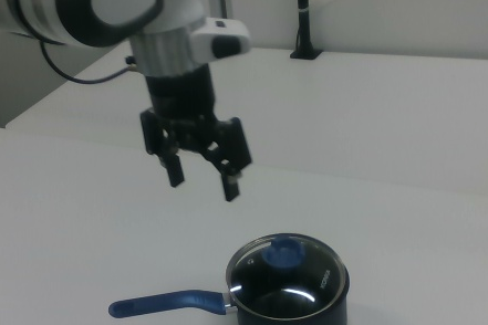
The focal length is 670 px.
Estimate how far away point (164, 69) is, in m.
0.714
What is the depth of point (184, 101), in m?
0.738
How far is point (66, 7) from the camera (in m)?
0.612
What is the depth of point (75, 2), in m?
0.611
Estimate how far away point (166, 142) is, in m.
0.808
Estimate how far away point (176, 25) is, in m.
0.700
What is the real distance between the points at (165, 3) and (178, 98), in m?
0.105
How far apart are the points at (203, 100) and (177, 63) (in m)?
0.056
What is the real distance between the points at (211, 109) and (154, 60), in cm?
9.2
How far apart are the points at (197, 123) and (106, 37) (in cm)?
16.6
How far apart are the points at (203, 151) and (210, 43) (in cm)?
12.7
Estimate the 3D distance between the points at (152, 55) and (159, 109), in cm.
6.8
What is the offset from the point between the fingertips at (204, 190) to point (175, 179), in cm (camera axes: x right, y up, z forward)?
-3.7, 1.4, 2.0
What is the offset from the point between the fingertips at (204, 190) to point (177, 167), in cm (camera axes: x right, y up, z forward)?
-3.4, 3.0, 1.9
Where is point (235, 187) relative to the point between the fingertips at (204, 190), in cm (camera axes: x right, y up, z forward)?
3.7, 0.4, -4.7
